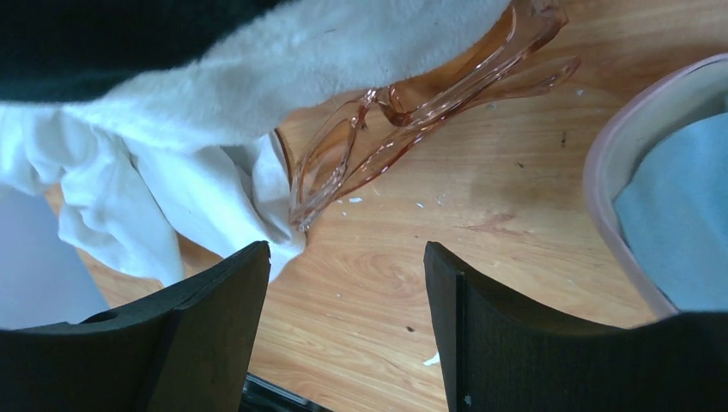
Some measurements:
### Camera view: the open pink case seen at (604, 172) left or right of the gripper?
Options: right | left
right

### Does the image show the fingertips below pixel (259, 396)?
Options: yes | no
no

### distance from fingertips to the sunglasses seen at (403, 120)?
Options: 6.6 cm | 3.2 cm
6.6 cm

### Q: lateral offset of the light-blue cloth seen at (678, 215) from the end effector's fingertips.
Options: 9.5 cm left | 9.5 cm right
9.5 cm right

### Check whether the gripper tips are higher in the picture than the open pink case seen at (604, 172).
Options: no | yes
no

